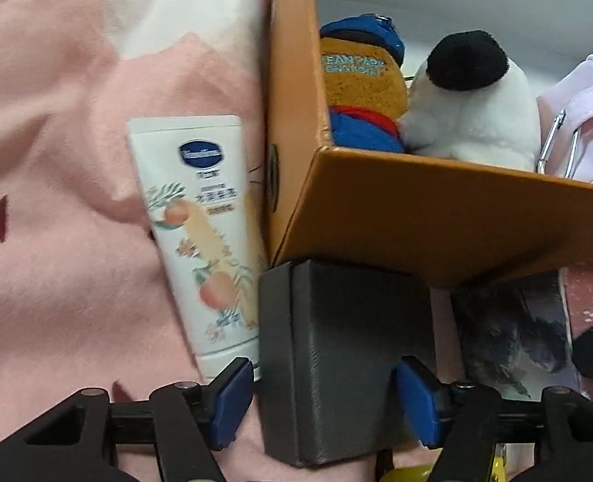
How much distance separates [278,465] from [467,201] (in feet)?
0.37

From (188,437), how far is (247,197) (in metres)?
0.12

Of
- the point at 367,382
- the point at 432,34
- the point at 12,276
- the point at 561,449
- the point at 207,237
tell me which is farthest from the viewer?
the point at 432,34

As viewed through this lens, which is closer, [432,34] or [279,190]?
[279,190]

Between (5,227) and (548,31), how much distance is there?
0.39m

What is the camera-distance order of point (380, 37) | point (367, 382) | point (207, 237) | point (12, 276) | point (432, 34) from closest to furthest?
point (12, 276), point (367, 382), point (207, 237), point (380, 37), point (432, 34)

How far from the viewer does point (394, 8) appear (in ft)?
0.93

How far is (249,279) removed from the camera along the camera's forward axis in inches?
6.78

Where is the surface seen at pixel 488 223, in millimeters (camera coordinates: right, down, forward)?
(63, -6, 131)

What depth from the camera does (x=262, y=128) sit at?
20.1 centimetres

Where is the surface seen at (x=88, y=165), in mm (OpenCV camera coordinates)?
(-79, -29, 146)

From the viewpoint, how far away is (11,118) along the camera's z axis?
11.7cm

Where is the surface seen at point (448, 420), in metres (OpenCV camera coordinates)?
(0.038, 0.045, 0.096)

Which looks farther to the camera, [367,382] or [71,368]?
[367,382]

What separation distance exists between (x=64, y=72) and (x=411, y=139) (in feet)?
0.50

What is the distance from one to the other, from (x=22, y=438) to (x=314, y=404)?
0.305 ft

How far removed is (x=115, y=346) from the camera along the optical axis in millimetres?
140

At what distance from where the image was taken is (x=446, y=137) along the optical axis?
0.18 meters

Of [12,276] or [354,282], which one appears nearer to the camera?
[12,276]

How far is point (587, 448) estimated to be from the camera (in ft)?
0.19

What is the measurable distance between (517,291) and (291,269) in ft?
0.31

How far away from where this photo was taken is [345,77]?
0.594 ft

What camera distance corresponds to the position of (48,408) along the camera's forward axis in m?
0.11
